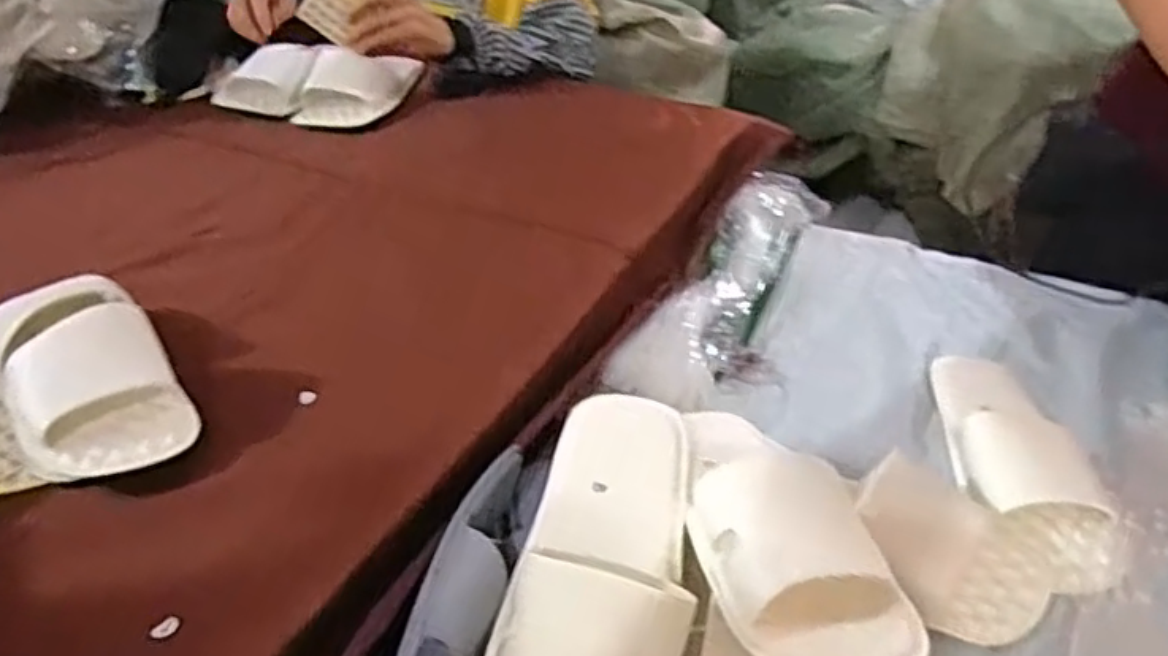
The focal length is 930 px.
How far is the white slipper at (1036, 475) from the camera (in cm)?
75.5
